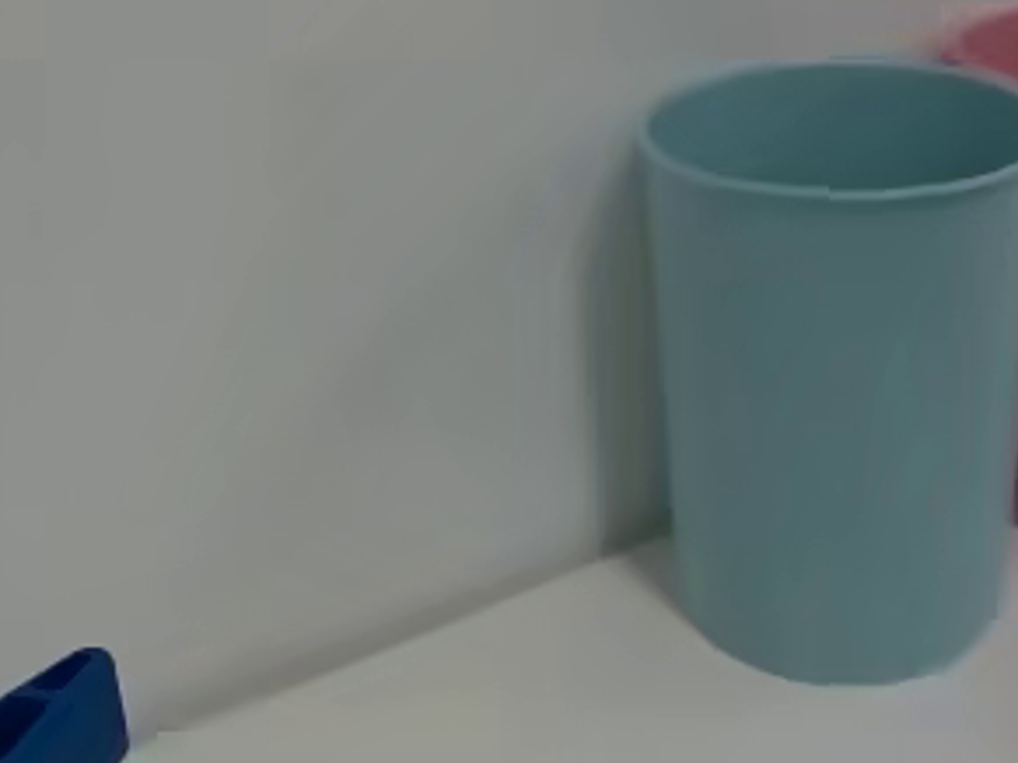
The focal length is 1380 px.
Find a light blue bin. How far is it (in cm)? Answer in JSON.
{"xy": [844, 309], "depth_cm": 50.2}
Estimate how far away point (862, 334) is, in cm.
50.7
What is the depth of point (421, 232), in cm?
56.5
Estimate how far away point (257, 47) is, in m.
0.505
